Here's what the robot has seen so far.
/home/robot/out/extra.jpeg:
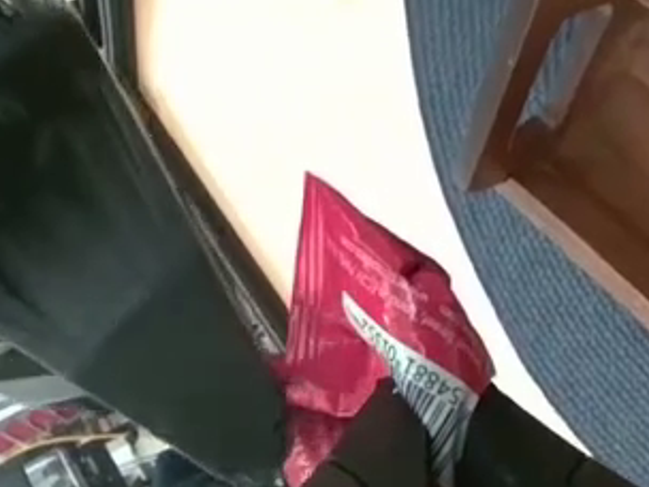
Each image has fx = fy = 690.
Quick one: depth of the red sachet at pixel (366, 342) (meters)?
about 0.101 m
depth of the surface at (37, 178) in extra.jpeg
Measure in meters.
about 0.113 m
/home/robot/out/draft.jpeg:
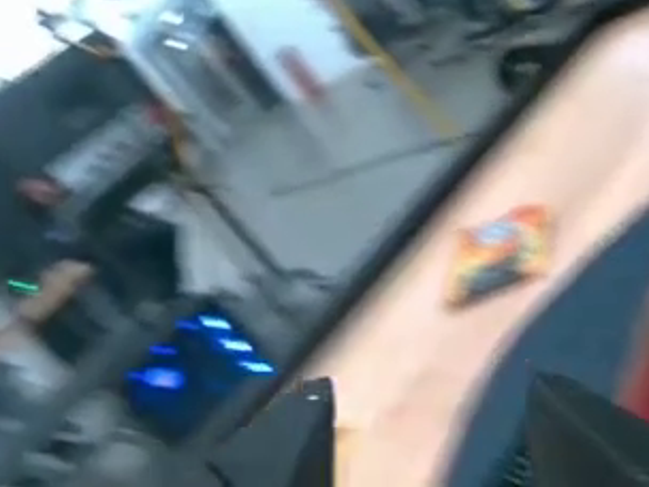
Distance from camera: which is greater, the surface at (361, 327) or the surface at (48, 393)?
the surface at (48, 393)
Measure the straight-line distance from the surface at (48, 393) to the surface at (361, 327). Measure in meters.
about 2.433 m
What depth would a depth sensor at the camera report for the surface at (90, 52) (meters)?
about 2.792 m
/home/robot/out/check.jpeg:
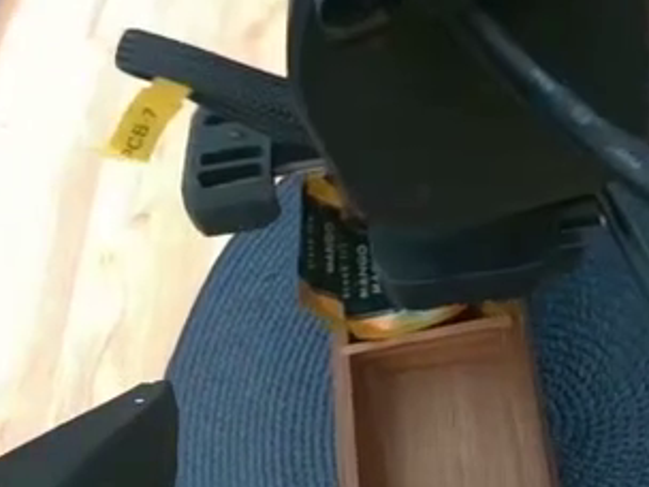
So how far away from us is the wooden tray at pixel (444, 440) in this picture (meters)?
about 0.291 m
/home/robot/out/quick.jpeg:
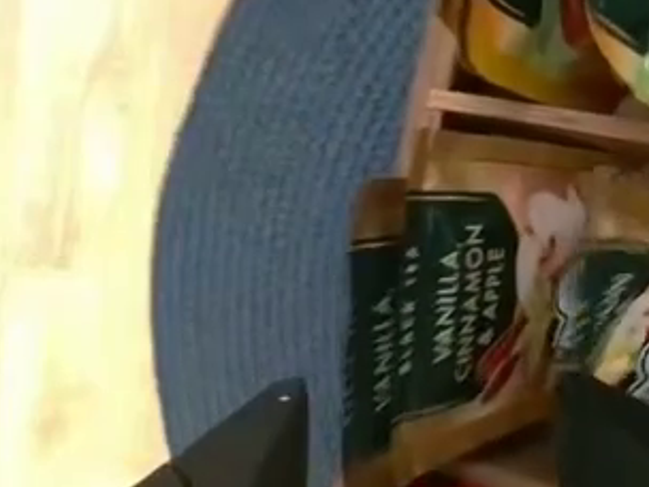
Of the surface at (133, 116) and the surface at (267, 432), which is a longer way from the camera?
the surface at (133, 116)
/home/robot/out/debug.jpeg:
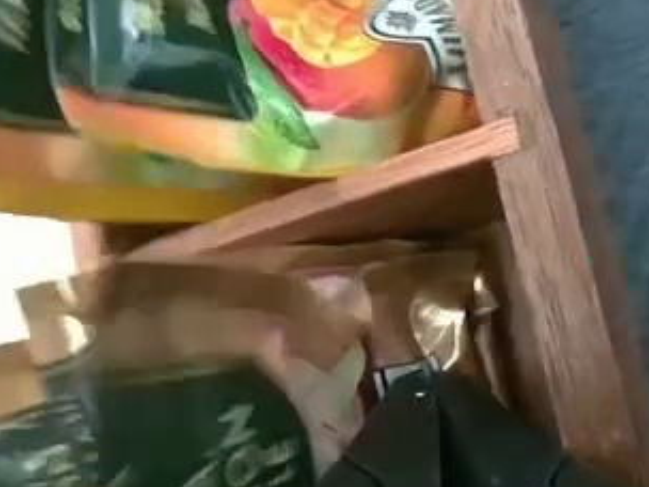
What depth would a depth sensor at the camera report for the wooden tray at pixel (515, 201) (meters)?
about 0.085 m
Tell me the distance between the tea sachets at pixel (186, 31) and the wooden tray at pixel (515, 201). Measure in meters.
about 0.051 m
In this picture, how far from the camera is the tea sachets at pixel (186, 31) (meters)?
about 0.098 m
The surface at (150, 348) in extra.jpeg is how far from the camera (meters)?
about 0.105 m
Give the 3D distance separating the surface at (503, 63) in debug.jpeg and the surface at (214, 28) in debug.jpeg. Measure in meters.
about 0.040 m
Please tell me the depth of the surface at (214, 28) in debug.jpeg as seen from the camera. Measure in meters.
about 0.099 m
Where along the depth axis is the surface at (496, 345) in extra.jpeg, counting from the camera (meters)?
about 0.322 m
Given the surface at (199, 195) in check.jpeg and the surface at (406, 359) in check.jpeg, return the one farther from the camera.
the surface at (406, 359) in check.jpeg
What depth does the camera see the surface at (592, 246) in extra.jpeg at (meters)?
about 0.178 m
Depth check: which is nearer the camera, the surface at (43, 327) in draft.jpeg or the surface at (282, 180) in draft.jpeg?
the surface at (43, 327) in draft.jpeg
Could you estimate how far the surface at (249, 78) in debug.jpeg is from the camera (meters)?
about 0.099 m
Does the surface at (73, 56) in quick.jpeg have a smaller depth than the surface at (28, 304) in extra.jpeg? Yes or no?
no
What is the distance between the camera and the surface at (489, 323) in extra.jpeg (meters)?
about 0.318 m
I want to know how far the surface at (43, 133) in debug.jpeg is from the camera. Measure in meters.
about 0.093 m
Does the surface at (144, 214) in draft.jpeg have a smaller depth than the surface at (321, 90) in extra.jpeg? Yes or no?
no
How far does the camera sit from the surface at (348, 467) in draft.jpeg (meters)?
about 0.359 m
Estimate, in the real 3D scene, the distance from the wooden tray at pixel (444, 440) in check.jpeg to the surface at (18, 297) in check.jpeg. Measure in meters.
about 0.295 m
